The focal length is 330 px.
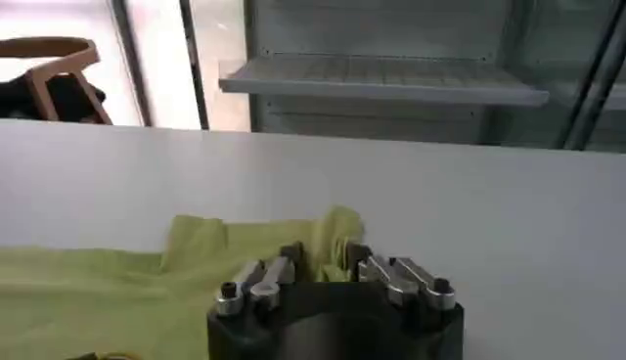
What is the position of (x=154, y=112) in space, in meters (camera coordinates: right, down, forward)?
(-0.880, -0.395, 1.739)

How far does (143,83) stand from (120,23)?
11.06 inches

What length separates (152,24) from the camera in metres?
1.489

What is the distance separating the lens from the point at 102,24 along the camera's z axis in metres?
1.540

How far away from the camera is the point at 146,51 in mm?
1562

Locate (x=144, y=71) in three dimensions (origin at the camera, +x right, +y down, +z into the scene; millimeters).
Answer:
(-873, -578, 1625)

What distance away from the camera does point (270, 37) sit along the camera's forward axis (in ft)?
3.940

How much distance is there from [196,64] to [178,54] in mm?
847

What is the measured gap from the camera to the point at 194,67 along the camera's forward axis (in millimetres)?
836

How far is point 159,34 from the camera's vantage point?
150.7 cm

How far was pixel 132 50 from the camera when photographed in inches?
61.44

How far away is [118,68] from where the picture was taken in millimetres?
1648

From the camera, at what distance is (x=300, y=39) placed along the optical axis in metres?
1.194

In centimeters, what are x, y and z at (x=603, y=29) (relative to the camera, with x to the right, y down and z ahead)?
(60.8, -33.2, 68.3)
